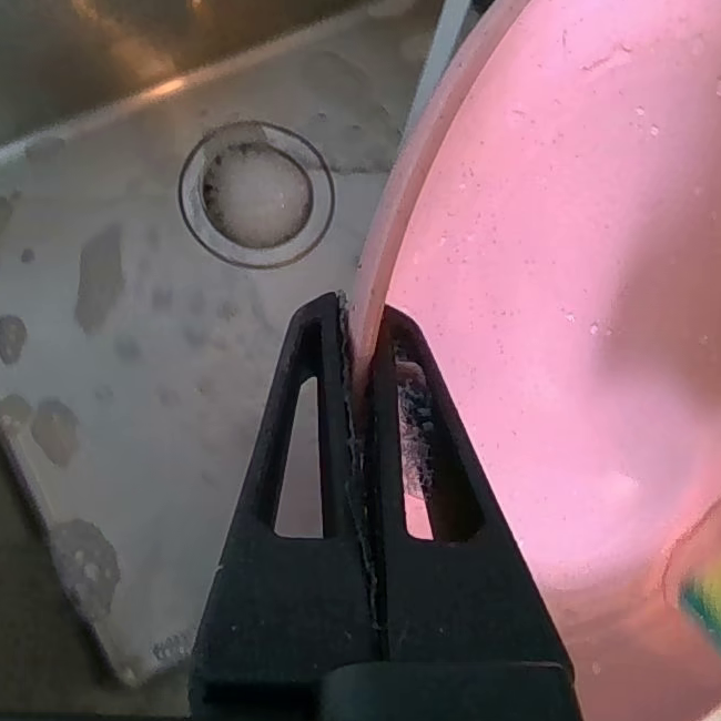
Ignore everything else; how wide is the round drain?
(A) 115 mm (B) 234 mm (C) 474 mm
-> A
Let me check the distance from the round drain to the sink.
(A) 66 mm (B) 32 mm (C) 137 mm (D) 282 mm
-> C
